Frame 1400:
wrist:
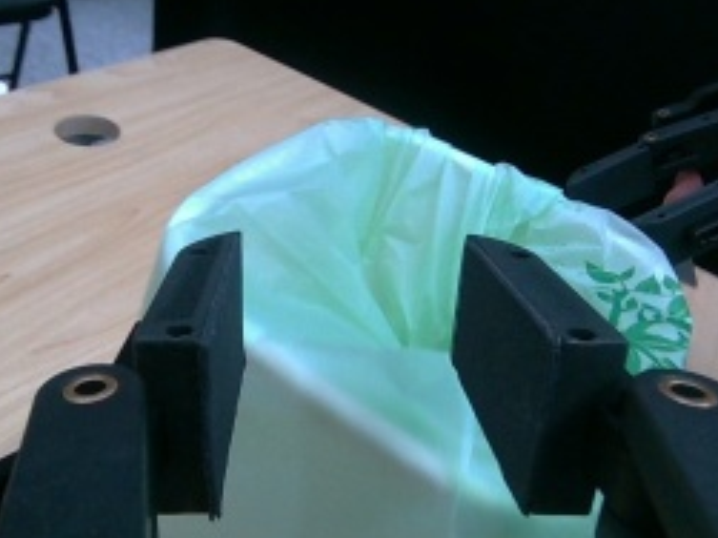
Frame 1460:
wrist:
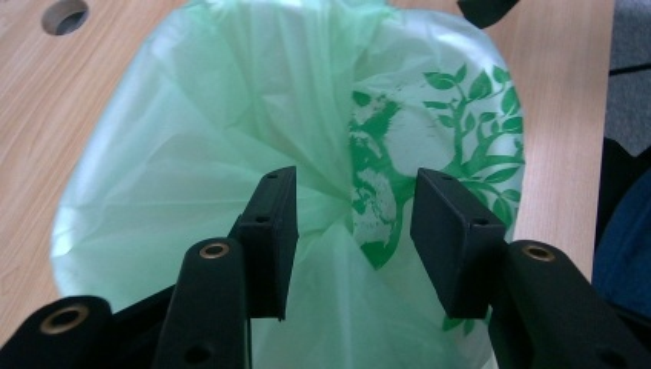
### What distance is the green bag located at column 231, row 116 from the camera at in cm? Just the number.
14.4

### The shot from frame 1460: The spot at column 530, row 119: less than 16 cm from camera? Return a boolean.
false

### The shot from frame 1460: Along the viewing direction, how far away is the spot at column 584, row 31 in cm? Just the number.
29.8

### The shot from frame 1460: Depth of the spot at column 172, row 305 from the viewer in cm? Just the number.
5.6

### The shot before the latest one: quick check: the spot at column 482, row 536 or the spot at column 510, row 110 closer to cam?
spot at column 482, row 536

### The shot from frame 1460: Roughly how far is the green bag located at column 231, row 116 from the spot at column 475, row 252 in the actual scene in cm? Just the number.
11.1

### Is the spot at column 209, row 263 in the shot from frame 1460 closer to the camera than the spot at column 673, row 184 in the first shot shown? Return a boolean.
true

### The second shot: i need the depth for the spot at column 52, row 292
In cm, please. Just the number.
25.0

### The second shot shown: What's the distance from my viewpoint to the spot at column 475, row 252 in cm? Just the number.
7.3

